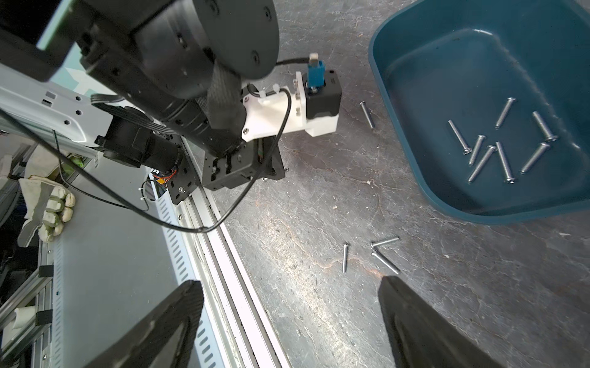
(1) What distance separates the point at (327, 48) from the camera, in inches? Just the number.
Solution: 14.6
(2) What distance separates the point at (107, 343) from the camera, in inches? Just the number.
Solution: 15.6
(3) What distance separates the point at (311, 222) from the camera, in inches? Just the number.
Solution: 11.6
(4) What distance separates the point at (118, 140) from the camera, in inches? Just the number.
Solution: 12.8
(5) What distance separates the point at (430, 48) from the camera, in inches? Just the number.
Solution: 11.4
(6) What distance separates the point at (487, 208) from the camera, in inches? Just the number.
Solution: 8.5
